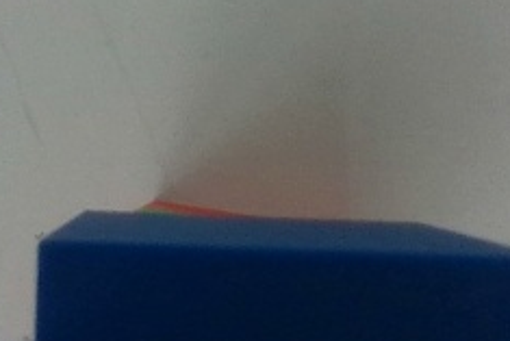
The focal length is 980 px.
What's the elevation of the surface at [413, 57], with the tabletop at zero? The surface at [413, 57] is 0 mm above the tabletop.
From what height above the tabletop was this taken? The lens's height over the tabletop is 241 mm.
